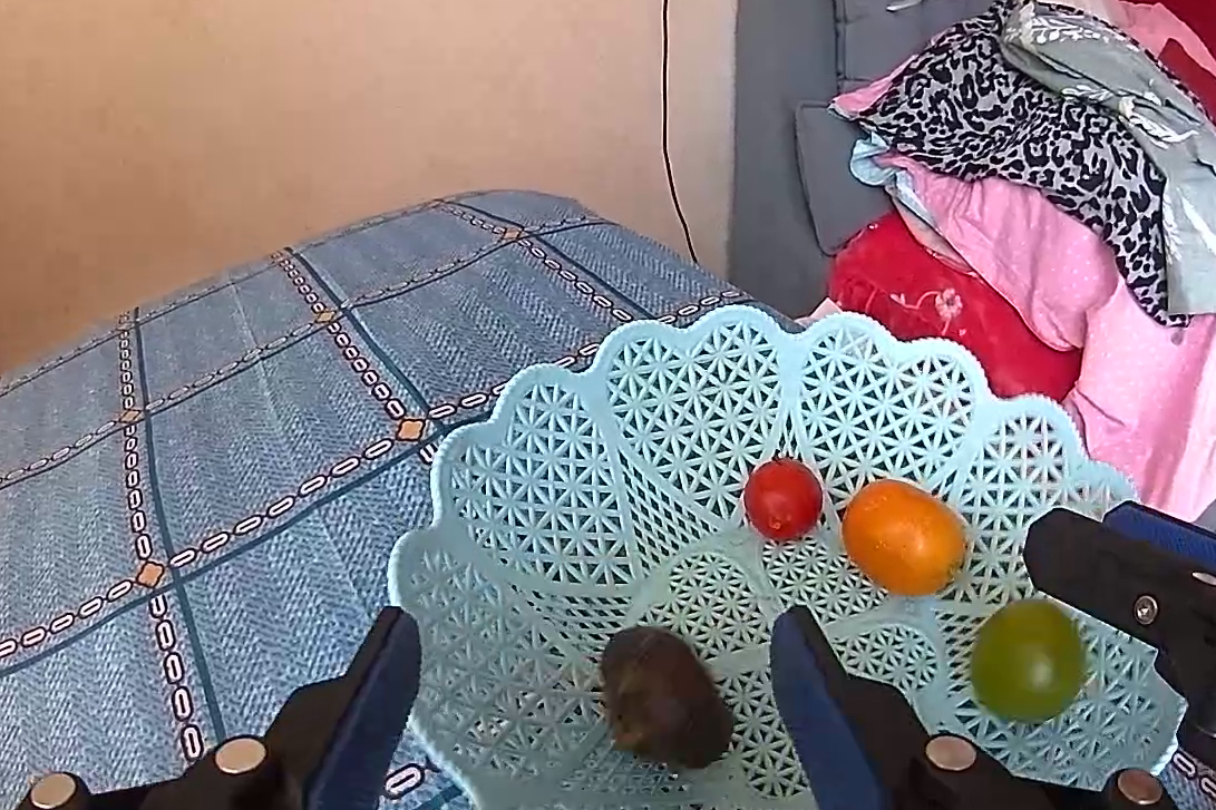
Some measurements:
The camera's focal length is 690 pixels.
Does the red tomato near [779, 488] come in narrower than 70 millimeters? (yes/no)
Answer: Yes
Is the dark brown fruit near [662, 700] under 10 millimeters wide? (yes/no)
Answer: No
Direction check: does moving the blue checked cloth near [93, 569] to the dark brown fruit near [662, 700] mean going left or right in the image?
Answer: Right
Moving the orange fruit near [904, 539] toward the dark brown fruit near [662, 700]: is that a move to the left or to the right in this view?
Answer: Left
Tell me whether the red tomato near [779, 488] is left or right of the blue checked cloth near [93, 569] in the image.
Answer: Right
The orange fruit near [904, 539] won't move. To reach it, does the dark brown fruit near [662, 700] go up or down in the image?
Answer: Up
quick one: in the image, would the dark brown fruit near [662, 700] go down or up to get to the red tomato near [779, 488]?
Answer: Up
